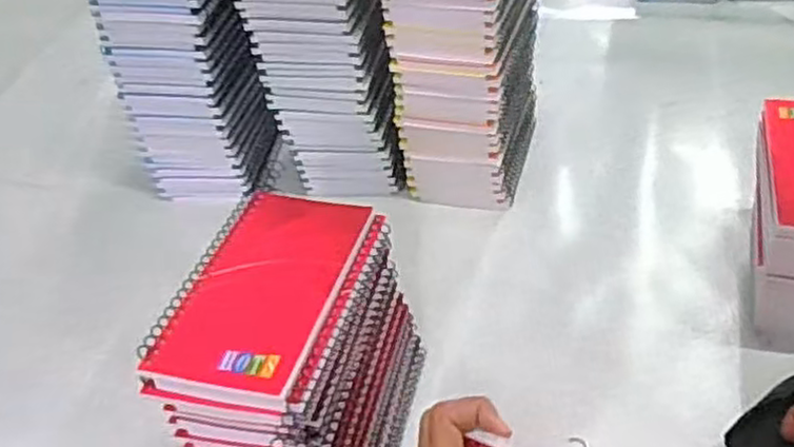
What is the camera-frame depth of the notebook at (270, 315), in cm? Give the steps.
Opposite edges: (298, 196), (201, 400)
Real size parallel to the image plane ≈ 12.8 cm
Size in the image = √((298 - 201)² + (400 - 196)²) = 226 px
Focal length ≈ 740 px
Distance = focal length × real size / size in the image = 740 × 12.8 / 226 = 41.9 cm
